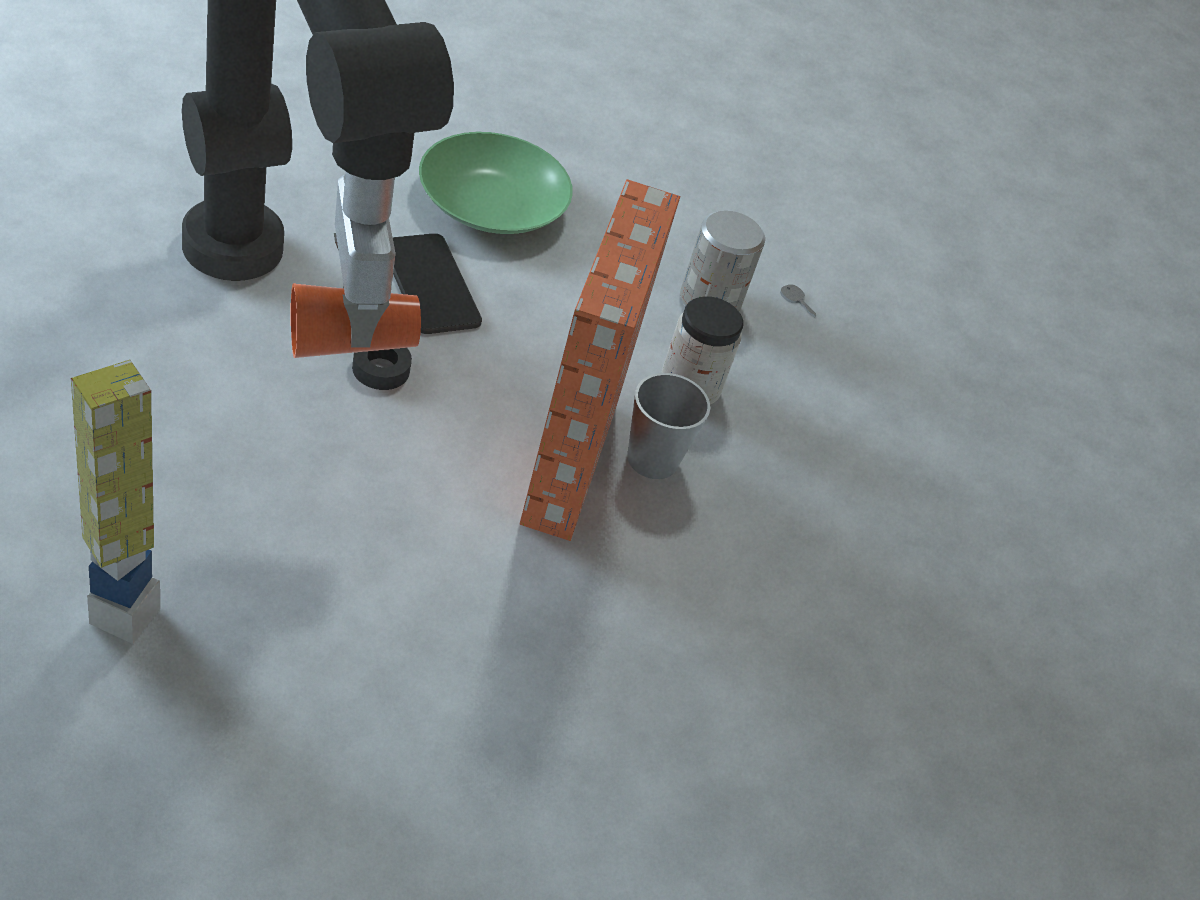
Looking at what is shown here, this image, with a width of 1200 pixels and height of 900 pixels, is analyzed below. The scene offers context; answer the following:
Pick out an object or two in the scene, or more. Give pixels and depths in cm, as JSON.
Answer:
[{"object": "bowl", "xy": [495, 182], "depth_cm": 183.7}, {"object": "jar", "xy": [705, 344], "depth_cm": 158.3}]

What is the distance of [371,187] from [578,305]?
0.199m

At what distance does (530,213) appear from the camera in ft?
5.942

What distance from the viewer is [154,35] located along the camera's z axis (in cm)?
190.3

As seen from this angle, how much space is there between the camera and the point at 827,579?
1.523 m

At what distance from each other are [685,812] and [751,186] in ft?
3.011

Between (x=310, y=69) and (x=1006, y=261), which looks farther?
(x=1006, y=261)

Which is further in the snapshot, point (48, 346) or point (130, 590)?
point (48, 346)

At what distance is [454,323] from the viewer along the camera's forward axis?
165.1 cm

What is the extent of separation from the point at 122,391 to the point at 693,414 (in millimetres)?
628

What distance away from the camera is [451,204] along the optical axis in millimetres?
1791

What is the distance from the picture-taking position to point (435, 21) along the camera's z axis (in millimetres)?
2052

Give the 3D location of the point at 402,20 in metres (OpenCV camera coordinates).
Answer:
(-0.266, -0.578, 2.038)

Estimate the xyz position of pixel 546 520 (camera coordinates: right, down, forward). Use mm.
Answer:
(-52, 69, 1475)

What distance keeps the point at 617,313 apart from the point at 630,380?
0.374 m

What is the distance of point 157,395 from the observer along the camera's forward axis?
4.944 feet

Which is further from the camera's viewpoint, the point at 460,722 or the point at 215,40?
the point at 215,40

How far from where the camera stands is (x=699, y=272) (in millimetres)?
1712
